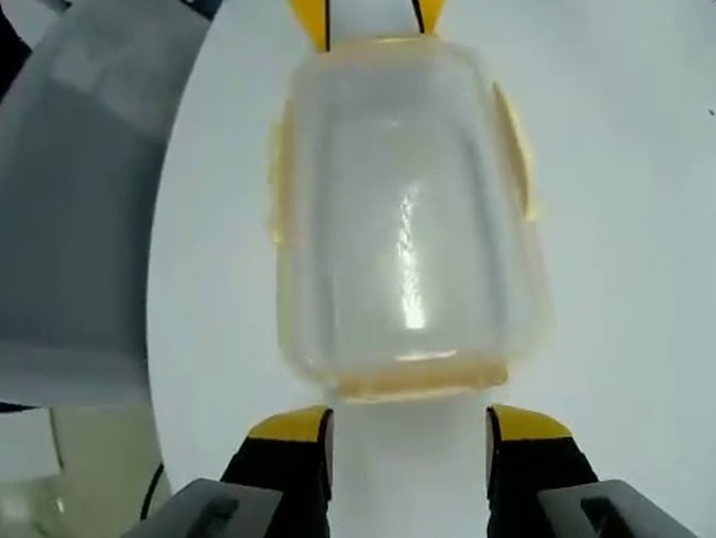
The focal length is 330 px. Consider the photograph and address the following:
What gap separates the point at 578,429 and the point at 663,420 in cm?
8.0

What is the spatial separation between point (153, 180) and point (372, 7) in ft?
0.925

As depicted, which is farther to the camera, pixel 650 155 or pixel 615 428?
pixel 650 155

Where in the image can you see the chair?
[54, 226]

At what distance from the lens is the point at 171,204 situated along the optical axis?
24.4 cm

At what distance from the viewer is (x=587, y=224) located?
18.8cm

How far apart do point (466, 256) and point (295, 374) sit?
0.126m

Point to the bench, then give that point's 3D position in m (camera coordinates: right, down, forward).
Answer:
[685,257], at (0.254, -0.004, 0.167)

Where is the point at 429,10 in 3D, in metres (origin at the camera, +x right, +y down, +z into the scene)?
(0.036, -0.151, 0.148)

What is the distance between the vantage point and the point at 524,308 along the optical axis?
18.0 cm

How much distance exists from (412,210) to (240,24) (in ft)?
1.046

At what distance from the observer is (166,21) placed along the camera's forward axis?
0.279 m

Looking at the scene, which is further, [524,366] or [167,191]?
[167,191]

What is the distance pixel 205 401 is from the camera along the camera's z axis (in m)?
0.204

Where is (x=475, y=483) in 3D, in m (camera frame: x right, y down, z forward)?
(0.066, 0.134, 0.165)

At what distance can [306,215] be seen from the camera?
0.202 metres

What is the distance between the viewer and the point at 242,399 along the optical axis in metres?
0.201

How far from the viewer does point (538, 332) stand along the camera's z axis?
0.180 m

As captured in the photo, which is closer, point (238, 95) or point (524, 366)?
point (524, 366)
